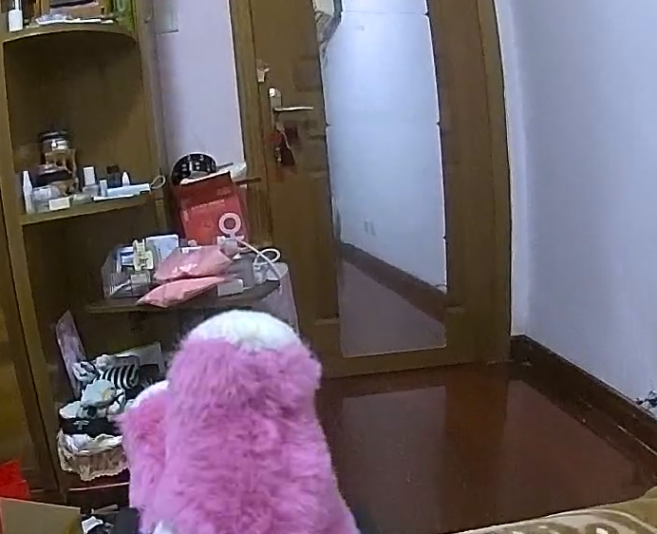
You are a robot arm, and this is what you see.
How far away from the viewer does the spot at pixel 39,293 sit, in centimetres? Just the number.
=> 123.8
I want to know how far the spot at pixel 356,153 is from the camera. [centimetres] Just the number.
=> 196.1
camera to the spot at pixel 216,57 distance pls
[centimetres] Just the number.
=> 178.0
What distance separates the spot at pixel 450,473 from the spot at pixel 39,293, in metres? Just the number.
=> 1.097
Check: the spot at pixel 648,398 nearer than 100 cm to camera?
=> no
